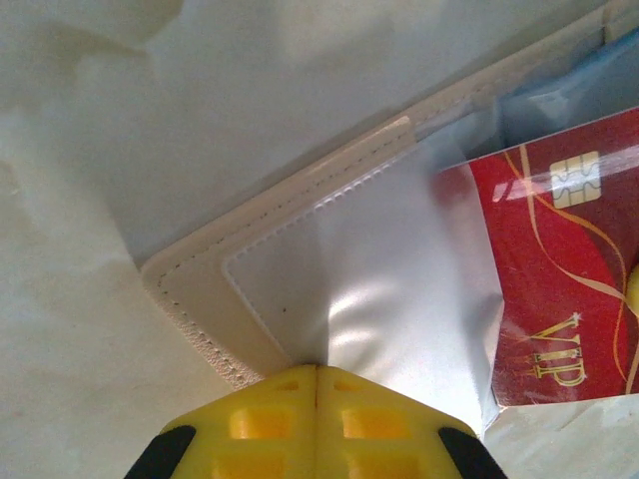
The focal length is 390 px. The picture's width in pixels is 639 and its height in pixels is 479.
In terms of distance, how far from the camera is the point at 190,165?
0.221 ft

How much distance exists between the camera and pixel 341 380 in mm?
82

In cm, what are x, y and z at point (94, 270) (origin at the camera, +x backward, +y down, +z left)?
(-7.0, 0.5, 3.9)

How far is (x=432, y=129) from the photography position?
78 mm

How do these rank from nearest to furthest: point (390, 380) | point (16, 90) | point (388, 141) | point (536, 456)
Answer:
point (16, 90) < point (388, 141) < point (390, 380) < point (536, 456)

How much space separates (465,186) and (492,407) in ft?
0.264

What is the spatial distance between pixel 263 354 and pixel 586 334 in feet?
0.269

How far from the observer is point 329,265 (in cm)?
8.4

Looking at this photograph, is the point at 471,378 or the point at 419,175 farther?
the point at 471,378

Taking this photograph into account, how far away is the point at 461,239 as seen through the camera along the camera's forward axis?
9.1 cm

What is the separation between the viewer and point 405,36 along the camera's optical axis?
7.0 cm

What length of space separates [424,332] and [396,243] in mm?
29

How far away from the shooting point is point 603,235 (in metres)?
0.082

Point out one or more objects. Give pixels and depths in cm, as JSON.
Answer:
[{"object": "card holder", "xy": [195, 289], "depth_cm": 7.7}, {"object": "red credit card", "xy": [559, 270], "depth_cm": 9.1}]

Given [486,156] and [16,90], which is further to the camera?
[486,156]

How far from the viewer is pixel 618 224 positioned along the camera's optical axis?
3.17 inches

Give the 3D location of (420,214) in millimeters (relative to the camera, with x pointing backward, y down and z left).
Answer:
(-84, -6, -23)

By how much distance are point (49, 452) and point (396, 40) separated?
4.25 inches
